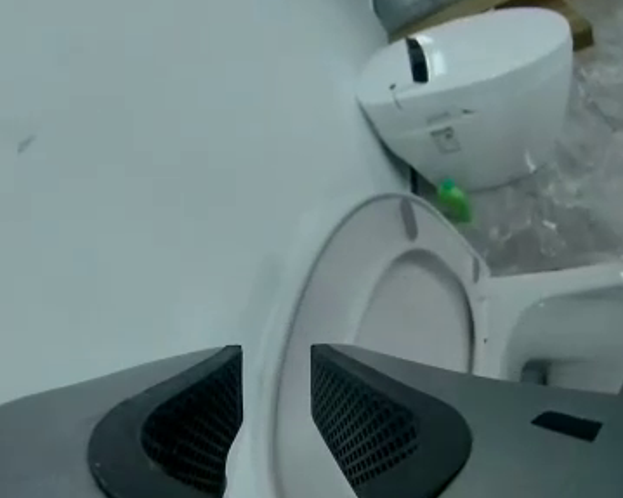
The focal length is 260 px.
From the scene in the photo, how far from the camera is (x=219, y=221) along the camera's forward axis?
1.163ft

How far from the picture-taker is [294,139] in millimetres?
510

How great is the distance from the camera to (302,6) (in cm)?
64.5

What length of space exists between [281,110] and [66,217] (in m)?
0.44

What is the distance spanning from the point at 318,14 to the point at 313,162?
64.2cm

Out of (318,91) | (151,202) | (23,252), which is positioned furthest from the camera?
(318,91)

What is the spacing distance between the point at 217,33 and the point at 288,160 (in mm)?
290

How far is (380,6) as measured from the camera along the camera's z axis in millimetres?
1325

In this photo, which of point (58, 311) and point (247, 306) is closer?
point (58, 311)

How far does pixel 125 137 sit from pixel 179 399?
1.057ft

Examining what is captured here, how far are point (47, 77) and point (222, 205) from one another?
0.960ft

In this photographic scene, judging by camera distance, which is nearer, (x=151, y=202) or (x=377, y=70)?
(x=151, y=202)

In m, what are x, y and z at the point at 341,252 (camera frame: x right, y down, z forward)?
(0.020, 0.002, 0.178)

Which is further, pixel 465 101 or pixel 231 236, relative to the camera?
pixel 465 101

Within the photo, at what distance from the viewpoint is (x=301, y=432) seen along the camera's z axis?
130 millimetres

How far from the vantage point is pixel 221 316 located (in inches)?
13.37

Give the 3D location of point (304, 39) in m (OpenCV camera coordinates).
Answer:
(0.000, -0.596, 0.612)

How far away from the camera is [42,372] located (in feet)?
0.54

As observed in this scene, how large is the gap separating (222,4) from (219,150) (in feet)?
1.21

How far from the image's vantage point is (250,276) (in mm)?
388

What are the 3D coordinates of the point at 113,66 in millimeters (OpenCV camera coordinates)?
(-259, -243, 236)

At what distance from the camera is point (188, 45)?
0.33 meters

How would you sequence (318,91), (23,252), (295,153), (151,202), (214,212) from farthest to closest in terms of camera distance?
1. (318,91)
2. (295,153)
3. (214,212)
4. (151,202)
5. (23,252)
